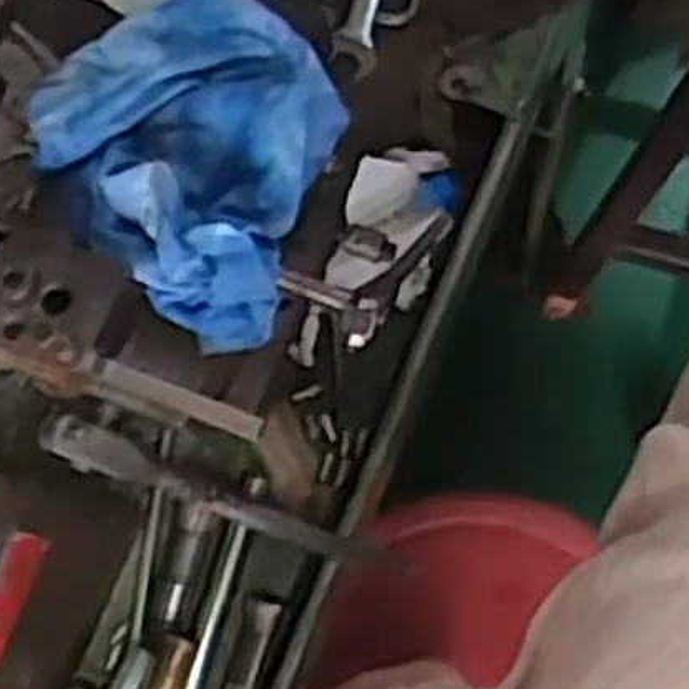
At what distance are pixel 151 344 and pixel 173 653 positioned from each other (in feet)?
0.697

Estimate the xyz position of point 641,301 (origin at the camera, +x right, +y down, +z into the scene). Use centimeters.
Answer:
(32.2, -4.7, 135.6)

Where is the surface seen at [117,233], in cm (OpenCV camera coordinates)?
(-7.7, -3.8, 44.1)

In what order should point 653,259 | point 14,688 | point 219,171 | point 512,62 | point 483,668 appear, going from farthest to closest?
point 653,259
point 483,668
point 512,62
point 14,688
point 219,171

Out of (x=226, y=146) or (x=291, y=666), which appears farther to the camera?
(x=291, y=666)

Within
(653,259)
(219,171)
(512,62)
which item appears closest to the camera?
(219,171)

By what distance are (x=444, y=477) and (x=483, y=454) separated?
0.051 metres

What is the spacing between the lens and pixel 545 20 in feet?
2.177

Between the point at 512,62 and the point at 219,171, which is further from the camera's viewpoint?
the point at 512,62

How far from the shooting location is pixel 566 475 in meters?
1.394

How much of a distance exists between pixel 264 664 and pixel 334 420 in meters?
0.123

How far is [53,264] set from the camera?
0.426 metres

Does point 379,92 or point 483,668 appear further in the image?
point 483,668

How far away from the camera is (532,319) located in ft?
4.471

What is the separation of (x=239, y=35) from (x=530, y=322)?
943 millimetres

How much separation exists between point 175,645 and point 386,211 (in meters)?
0.243

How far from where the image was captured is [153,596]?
0.628m

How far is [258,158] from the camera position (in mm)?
438

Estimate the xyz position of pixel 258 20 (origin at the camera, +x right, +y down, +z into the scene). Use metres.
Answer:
(-0.031, -0.117, 0.457)

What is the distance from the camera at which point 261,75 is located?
1.490 feet

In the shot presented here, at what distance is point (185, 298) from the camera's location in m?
0.439

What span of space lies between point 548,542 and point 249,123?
0.582 m

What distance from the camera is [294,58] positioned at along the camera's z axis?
1.496 feet
